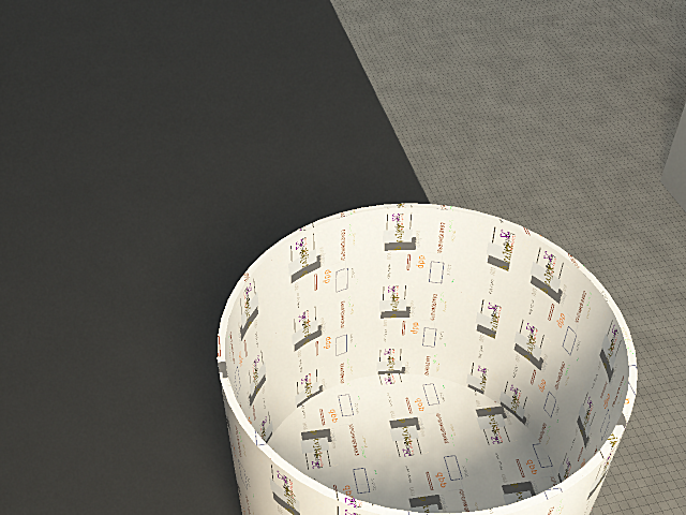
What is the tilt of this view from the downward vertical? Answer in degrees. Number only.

47

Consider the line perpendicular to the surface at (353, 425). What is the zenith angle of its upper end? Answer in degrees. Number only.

0

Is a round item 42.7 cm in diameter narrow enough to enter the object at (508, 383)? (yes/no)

No.

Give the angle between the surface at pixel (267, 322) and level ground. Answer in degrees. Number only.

89

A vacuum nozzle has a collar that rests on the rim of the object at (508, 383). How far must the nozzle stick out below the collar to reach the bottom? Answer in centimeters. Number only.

16.6

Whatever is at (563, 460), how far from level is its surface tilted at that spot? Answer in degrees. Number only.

89

